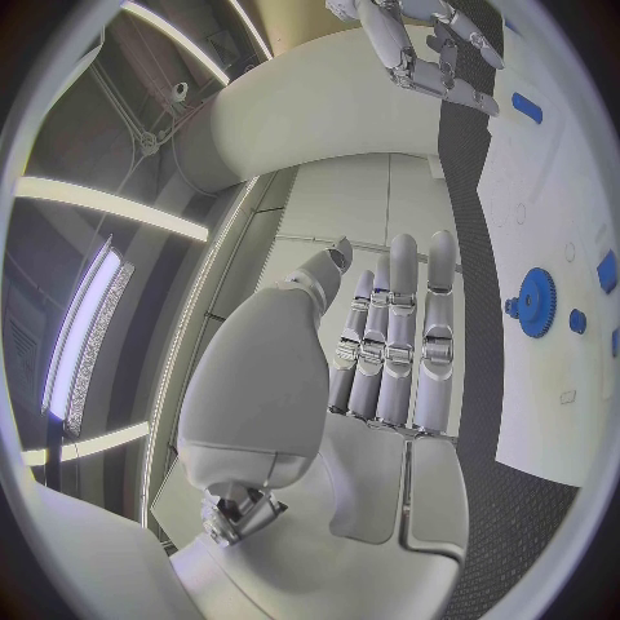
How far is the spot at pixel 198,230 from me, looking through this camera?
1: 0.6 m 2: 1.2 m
2: 1.2 m

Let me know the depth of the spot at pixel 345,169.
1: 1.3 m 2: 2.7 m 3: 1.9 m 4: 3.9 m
1: 1.3 m

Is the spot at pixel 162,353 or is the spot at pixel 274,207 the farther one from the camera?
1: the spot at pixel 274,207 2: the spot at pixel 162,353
1: the spot at pixel 274,207

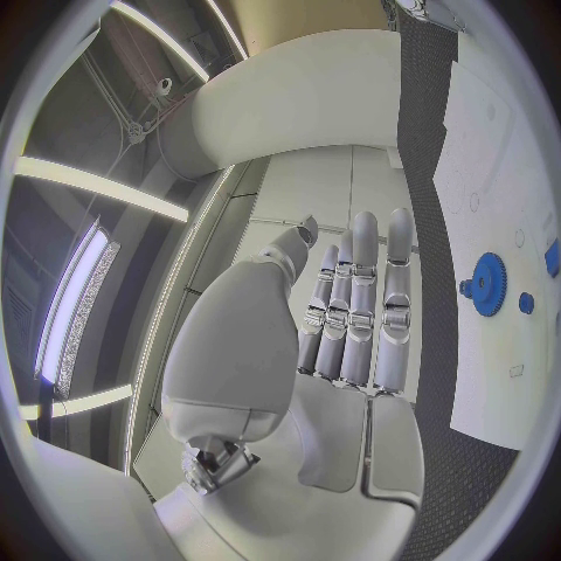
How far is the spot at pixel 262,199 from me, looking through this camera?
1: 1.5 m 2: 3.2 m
1: 1.5 m

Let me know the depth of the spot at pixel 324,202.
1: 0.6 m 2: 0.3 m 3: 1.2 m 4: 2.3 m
3: 1.2 m

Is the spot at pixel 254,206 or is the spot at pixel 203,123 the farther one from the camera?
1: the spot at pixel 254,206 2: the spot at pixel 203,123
1: the spot at pixel 254,206

